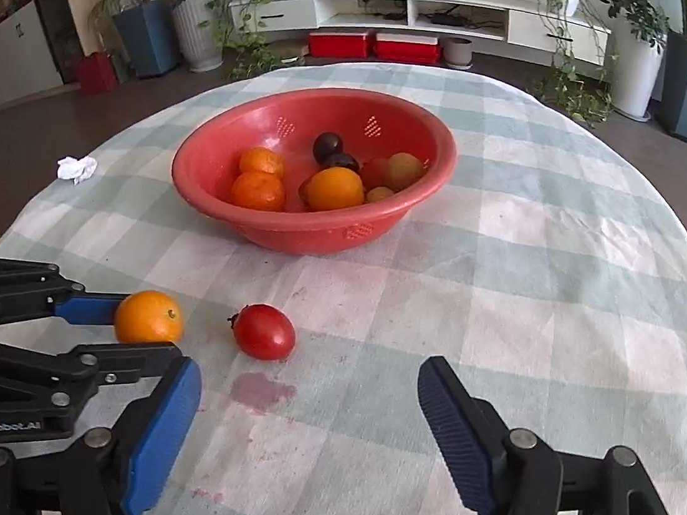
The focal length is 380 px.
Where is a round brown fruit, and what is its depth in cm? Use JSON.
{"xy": [404, 169], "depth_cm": 24.5}
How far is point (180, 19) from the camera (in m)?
1.876
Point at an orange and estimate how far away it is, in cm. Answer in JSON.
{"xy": [148, 315], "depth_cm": 17.7}
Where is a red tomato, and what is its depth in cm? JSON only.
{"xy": [262, 330], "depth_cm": 18.9}
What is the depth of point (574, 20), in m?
1.168
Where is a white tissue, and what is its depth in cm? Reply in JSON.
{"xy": [72, 169], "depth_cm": 36.2}
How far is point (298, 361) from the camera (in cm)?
20.2
